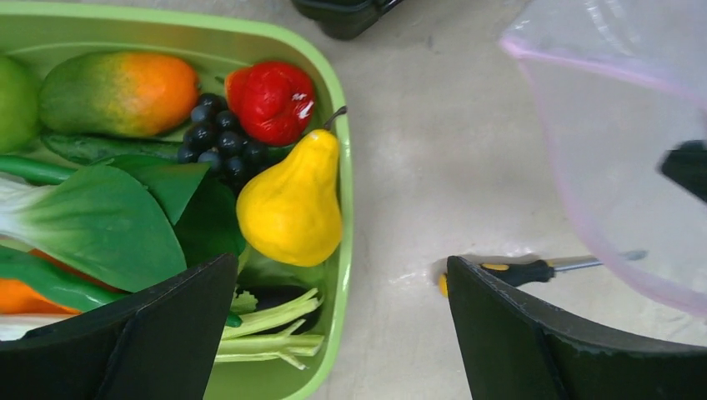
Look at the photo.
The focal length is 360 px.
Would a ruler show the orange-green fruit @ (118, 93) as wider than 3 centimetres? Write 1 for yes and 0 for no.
1
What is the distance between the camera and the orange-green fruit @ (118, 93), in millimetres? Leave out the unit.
255
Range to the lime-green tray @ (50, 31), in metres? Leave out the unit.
0.24
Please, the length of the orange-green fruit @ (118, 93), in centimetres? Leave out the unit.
12
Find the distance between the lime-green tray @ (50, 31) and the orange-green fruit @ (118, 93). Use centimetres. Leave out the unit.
6
